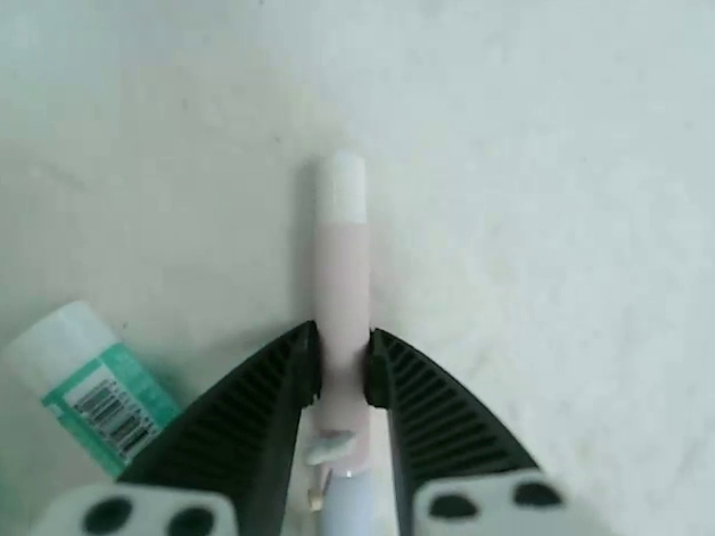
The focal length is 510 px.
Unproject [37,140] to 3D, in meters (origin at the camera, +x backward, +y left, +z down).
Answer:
(-0.133, 0.082, -0.033)

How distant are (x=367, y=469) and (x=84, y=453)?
0.08m

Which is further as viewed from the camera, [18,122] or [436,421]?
[18,122]

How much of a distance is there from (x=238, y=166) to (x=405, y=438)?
81mm

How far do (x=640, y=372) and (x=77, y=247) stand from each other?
0.16 metres

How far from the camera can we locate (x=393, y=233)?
0.448ft

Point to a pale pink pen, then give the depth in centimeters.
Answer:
[342,256], 12.5 centimeters

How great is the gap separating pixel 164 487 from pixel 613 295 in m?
0.12

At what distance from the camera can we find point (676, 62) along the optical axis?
0.13 metres

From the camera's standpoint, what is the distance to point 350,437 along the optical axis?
12.5 centimetres

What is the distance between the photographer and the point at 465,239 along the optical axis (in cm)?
13.7

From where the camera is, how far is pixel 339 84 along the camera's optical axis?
13.2cm

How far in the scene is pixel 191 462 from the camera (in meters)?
0.09

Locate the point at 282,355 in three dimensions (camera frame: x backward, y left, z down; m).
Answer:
(-0.116, 0.017, 0.020)

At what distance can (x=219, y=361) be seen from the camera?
139 mm

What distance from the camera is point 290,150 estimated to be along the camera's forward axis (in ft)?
0.44

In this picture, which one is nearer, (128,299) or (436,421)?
(436,421)
